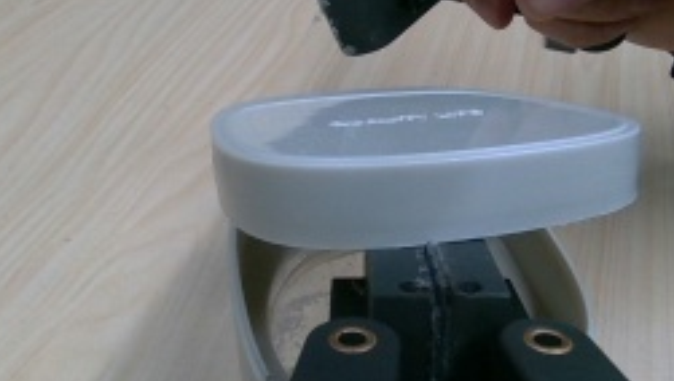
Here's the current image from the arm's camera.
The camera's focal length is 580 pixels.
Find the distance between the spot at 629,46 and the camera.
Maybe 40.9 cm.
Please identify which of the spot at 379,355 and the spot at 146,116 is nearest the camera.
I'd say the spot at 379,355.
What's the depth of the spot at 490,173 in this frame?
I'd say 8.2 cm.
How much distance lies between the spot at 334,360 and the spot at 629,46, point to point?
That's roughly 41.9 cm.
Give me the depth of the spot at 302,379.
6.4 cm, roughly.
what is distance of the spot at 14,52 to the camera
It's 36.0 cm away.
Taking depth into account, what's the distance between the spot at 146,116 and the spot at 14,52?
Roughly 10.7 cm.
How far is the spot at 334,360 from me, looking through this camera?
It's roughly 6.7 cm from the lens.
